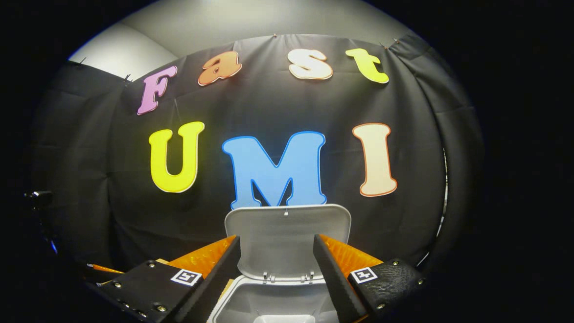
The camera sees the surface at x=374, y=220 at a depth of 19.0 in.
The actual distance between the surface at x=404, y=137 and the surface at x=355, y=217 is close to 16.8 in.
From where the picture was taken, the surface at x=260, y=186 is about 18.9 in away.
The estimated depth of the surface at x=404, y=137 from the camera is 20.0 in.
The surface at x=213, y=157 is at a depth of 18.8 in.
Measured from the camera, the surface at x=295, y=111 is 20.3 in away.
